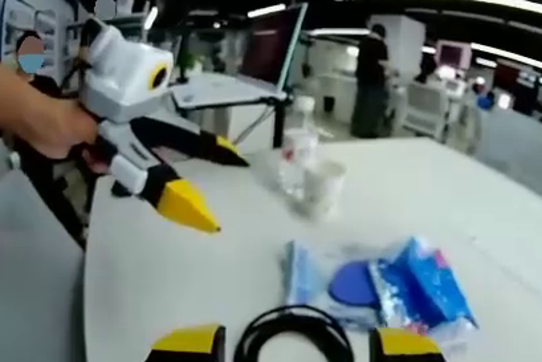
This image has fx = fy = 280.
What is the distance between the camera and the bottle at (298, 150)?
Estimated at 47.5 cm.
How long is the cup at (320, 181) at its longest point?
Looks like 9.9 cm.
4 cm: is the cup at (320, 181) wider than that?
yes
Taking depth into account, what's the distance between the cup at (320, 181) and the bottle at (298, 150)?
Close to 8.9 cm.
